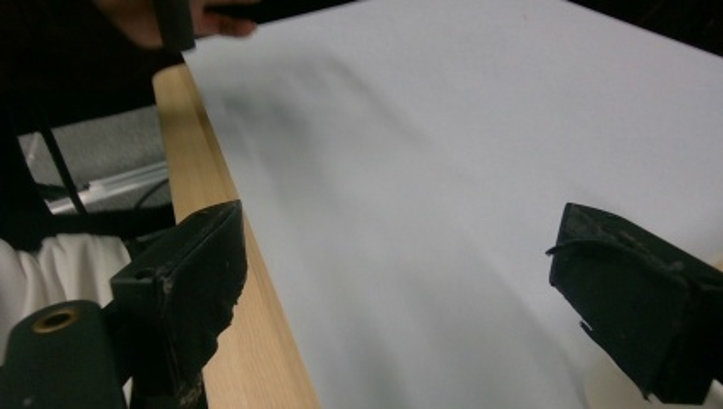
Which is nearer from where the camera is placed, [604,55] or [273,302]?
[273,302]

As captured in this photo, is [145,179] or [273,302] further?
[145,179]

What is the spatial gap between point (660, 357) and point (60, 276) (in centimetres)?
35.0

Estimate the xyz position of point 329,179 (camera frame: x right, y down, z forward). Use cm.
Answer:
(-2.4, -2.1, 29.9)

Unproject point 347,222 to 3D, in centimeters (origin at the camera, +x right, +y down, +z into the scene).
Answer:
(-0.9, 1.2, 26.8)

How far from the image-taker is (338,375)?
197 mm

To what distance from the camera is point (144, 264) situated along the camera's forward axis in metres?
0.064

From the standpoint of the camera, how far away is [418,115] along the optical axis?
1.148ft

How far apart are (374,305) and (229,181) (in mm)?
187

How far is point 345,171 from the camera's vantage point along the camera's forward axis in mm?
305

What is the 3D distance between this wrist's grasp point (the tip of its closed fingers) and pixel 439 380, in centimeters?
11.9

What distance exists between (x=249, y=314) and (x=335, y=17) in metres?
0.434

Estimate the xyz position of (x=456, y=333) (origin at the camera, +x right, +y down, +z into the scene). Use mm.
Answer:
(54, 72, 207)

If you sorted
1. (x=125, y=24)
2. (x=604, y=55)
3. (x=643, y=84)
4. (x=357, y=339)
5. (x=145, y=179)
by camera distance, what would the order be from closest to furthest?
(x=357, y=339) < (x=125, y=24) < (x=643, y=84) < (x=604, y=55) < (x=145, y=179)

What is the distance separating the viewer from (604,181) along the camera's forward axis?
27.6 centimetres

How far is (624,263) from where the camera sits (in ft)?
0.232

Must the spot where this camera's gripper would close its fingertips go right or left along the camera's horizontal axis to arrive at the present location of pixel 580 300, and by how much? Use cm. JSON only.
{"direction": "right", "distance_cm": 4.0}

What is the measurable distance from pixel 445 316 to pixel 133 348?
180mm

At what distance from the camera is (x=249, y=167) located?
1.035 ft

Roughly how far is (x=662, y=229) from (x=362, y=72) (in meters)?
0.307

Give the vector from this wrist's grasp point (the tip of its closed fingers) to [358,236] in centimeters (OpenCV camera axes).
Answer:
(-1.0, 1.3, 14.6)

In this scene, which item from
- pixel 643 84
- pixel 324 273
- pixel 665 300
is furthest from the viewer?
pixel 643 84

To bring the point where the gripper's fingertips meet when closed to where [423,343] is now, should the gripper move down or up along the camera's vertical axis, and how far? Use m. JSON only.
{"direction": "down", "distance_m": 0.068}

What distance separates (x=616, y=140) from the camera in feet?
1.006

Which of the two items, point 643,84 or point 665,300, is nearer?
point 665,300

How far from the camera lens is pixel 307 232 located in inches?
10.41

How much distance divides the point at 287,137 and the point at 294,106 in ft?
0.167
